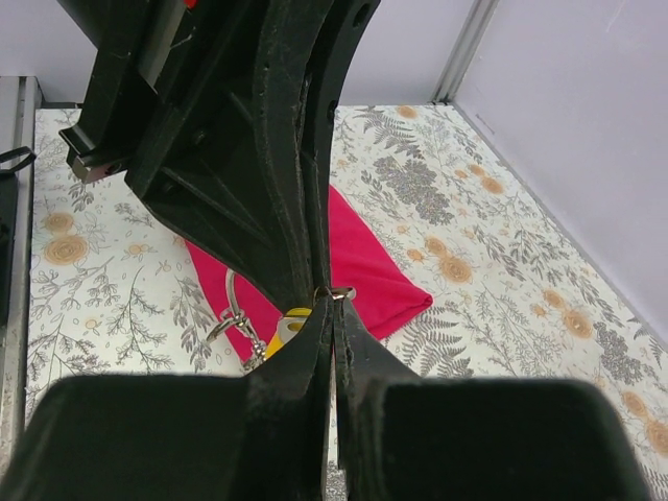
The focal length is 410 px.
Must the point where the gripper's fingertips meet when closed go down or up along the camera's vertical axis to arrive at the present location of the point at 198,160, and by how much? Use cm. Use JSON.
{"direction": "up", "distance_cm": 5.3}

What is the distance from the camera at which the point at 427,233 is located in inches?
22.17

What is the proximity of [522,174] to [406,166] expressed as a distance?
0.232m

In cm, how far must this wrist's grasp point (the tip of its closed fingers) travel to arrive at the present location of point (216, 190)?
6.0

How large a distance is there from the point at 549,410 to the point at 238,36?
0.109m

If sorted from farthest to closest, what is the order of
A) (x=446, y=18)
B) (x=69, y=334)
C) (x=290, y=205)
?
(x=446, y=18), (x=69, y=334), (x=290, y=205)

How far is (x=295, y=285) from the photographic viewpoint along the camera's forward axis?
0.520 ft

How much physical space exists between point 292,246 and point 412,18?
71.5 centimetres

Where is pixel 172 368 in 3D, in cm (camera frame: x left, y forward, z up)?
(15.0, 37.0, -10.4)

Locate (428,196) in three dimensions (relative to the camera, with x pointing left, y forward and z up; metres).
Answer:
(-0.136, 0.614, 0.088)

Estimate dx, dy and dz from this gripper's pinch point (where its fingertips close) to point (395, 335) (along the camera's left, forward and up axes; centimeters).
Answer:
(-6.3, 29.9, -6.9)

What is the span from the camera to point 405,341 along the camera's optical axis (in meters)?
0.446

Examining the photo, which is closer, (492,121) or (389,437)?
(389,437)

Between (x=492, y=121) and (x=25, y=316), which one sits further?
(x=492, y=121)

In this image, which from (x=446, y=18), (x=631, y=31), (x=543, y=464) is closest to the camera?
(x=543, y=464)

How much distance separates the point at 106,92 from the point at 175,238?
0.360 metres

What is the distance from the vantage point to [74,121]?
1.777ft

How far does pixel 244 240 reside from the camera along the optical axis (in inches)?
6.28

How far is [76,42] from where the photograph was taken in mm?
561

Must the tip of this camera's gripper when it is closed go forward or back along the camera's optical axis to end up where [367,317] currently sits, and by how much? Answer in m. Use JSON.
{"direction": "forward", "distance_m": 0.285}

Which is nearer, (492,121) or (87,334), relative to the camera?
(87,334)

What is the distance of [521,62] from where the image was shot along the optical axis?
69.6 cm

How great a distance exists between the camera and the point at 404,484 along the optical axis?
0.029 meters

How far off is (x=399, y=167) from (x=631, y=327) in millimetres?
394

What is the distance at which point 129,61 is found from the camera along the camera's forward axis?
111 millimetres

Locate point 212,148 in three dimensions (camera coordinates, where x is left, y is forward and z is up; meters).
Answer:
(0.044, 0.143, 0.037)

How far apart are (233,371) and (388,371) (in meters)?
0.330
